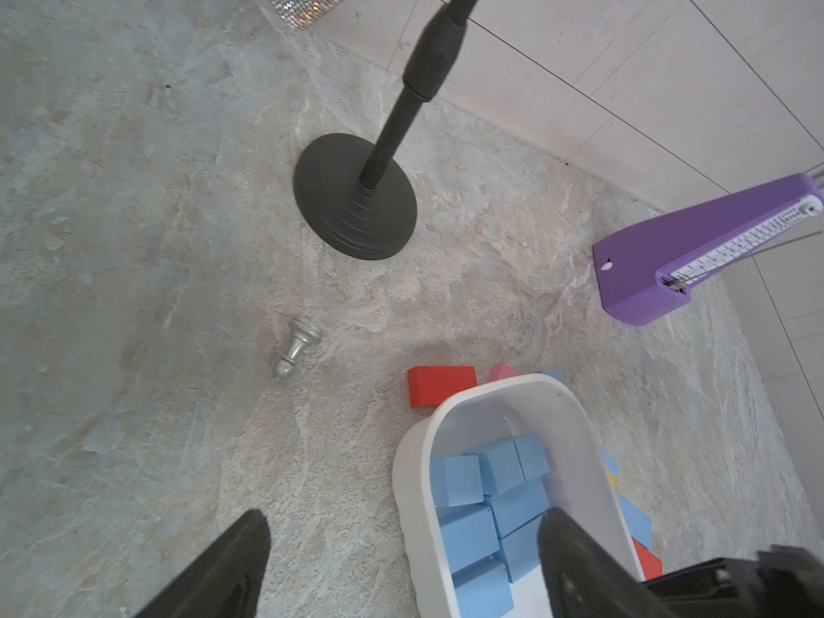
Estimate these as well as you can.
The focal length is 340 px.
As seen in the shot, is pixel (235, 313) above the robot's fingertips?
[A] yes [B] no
A

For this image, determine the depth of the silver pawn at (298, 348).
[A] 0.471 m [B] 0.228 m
B

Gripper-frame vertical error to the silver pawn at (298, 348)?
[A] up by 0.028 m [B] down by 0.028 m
B

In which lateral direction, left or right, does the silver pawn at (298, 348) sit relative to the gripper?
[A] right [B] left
B

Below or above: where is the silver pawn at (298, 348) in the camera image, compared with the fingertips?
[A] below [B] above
B

